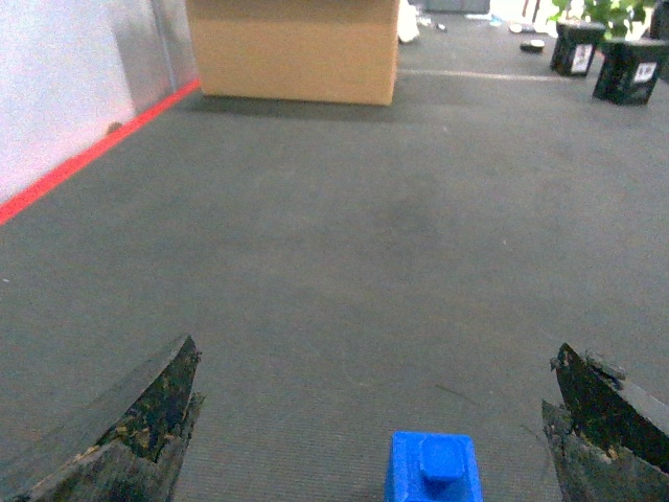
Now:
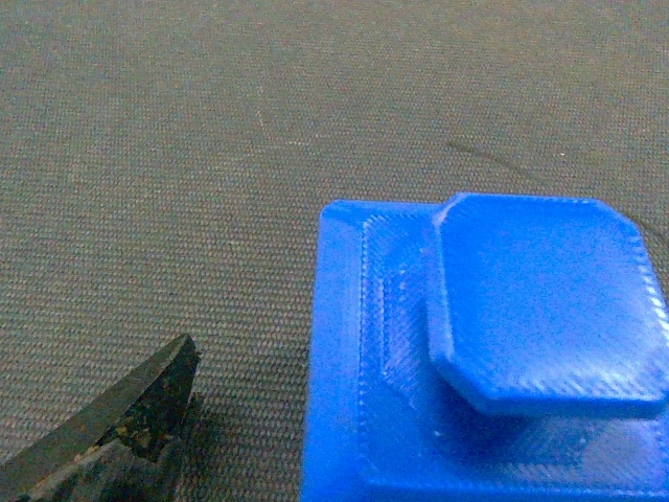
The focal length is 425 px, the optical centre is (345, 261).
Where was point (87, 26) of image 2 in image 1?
[254, 315]
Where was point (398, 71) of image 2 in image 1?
[410, 343]
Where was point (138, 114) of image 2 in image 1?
[286, 366]
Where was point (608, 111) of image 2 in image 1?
[516, 367]
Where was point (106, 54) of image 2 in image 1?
[265, 331]
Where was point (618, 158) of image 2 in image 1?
[519, 395]
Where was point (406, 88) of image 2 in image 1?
[414, 353]
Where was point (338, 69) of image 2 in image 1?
[380, 342]
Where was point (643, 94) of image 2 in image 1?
[534, 358]
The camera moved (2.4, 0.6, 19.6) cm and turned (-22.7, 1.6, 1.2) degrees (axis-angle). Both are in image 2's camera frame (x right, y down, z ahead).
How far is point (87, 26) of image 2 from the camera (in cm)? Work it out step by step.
In image 1: (254, 315)
Lens distortion: small
With the camera's turn undone = (254, 315) rotated by (22.7, -1.6, -1.2) degrees = (238, 145)
Shift in x = 238 - 87 = 151 px
Pixels from centre = 238 - 345 = -107 px
Depth = (focal length * move right - pixels from centre * move ahead) / shift = (425 * 2.4 - (-107) * 19.6) / 151 = (1020 - (-2097.2)) / 151 = 3117.2 / 151 = 20.6 cm
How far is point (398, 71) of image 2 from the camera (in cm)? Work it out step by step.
In image 1: (410, 343)
Lens distortion: small
With the camera's turn undone = (410, 343) rotated by (22.7, -1.6, -1.2) degrees = (398, 171)
Shift in y = 171 - 71 = 100 px
Pixels from centre = 171 - 261 = -90 px
Depth = (focal length * move down - pixels from centre * move ahead) / shift = (425 * 0.6 - (-90) * 19.6) / 100 = (255 - (-1764)) / 100 = 2019 / 100 = 20.2 cm
